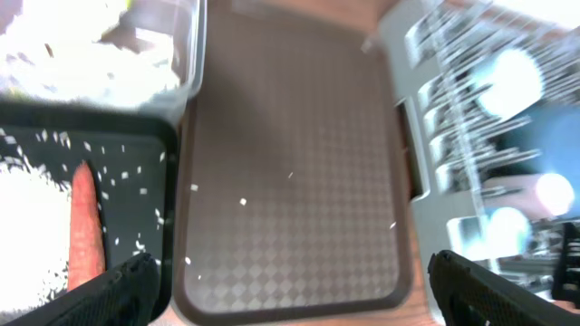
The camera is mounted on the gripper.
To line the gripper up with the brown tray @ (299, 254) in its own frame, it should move 0.9 centimeters right and 17.5 centimeters down.
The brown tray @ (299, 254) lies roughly 25.9 centimeters from the fingertips.
